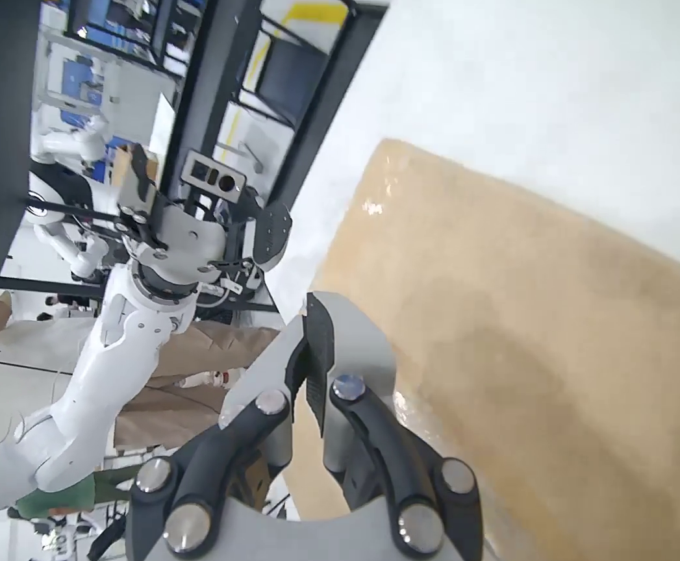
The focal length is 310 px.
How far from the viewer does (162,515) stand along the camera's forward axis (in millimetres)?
55

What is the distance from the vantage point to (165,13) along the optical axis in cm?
103.7

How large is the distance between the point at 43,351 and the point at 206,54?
748 millimetres

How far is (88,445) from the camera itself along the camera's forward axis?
406mm

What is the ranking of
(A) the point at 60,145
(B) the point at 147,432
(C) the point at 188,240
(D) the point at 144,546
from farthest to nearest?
(A) the point at 60,145, (B) the point at 147,432, (C) the point at 188,240, (D) the point at 144,546

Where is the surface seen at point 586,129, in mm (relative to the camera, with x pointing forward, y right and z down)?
(252, 195, -119)

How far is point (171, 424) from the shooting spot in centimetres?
77.9

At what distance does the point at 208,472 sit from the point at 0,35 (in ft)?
2.15

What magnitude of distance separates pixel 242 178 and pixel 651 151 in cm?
34.4

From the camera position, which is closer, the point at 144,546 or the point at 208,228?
the point at 144,546

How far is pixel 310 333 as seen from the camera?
0.11 meters

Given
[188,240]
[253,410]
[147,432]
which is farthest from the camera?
[147,432]

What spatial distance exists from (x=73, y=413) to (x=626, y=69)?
681mm

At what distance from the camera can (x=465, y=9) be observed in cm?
34.9

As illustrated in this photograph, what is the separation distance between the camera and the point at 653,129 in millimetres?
219

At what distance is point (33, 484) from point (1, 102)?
56.8 cm

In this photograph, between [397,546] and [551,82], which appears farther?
[551,82]

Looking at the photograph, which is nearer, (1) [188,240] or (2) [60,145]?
(1) [188,240]

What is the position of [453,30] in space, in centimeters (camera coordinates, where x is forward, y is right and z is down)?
(36.0, 12.9, -28.2)

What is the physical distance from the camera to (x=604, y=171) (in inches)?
9.45

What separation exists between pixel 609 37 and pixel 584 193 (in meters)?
0.13

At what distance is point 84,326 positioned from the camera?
2.423 feet

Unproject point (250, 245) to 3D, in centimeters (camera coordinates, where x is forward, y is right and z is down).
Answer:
(27.2, -7.9, -2.8)
